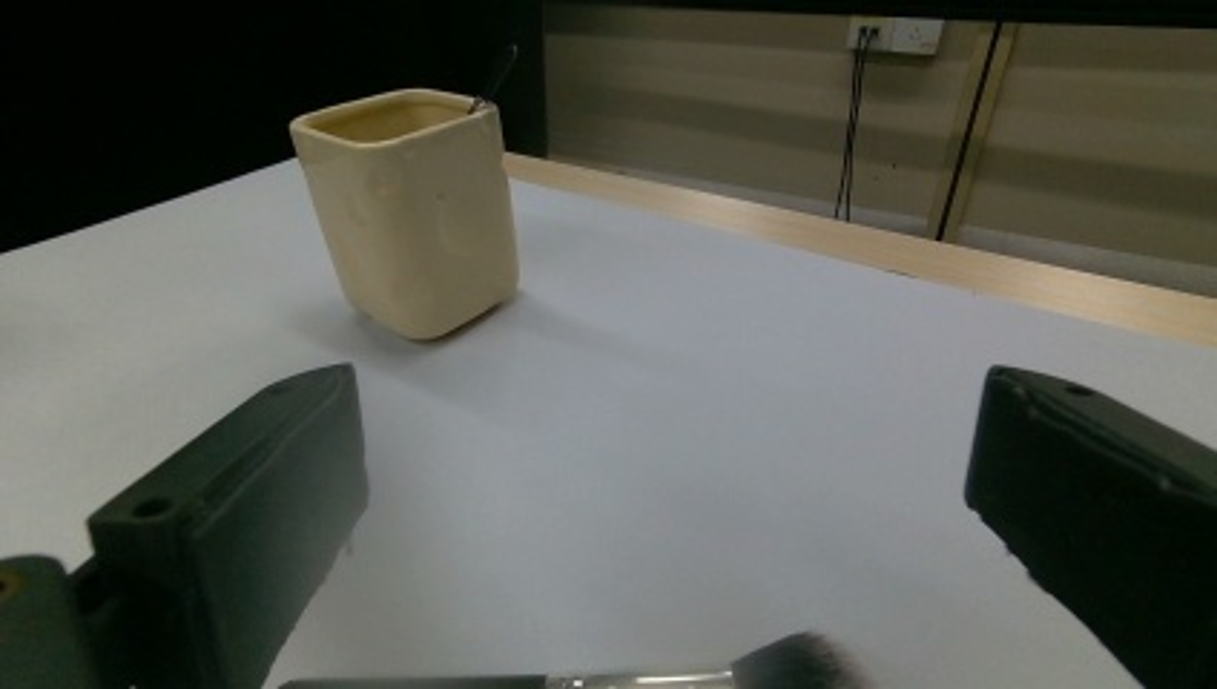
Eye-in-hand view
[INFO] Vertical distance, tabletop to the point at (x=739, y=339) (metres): 0.000
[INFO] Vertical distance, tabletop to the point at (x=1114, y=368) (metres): 0.000
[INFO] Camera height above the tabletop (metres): 0.187
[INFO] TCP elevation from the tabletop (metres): 0.116
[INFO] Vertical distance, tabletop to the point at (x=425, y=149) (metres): 0.100
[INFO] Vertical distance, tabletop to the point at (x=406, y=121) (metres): 0.092
